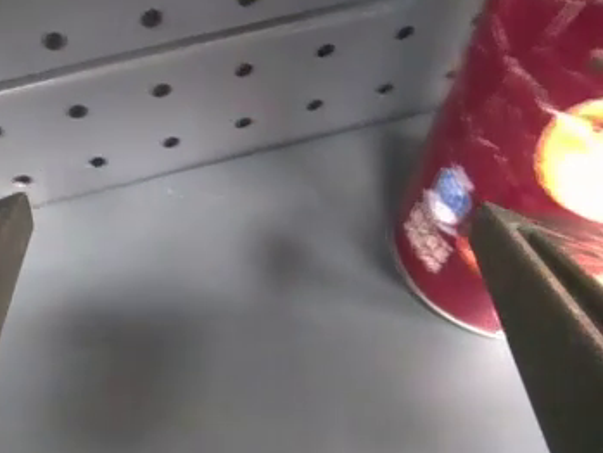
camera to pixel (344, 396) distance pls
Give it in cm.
around 16.6 centimetres
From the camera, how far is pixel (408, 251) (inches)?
around 7.0 inches
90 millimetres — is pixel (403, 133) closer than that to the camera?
no
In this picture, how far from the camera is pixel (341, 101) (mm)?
around 195 millimetres
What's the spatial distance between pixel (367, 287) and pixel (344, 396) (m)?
around 0.036 metres
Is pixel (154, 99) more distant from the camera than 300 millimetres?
no
